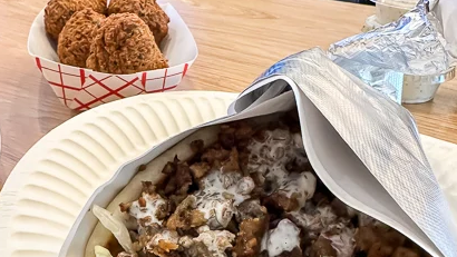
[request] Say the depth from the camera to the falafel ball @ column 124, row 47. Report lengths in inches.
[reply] 21.3 in.
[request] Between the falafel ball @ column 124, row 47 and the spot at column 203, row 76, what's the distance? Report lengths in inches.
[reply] 4.5 in.
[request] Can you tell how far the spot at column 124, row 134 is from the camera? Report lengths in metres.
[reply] 0.497 m.
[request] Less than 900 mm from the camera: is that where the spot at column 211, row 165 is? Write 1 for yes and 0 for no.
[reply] 1
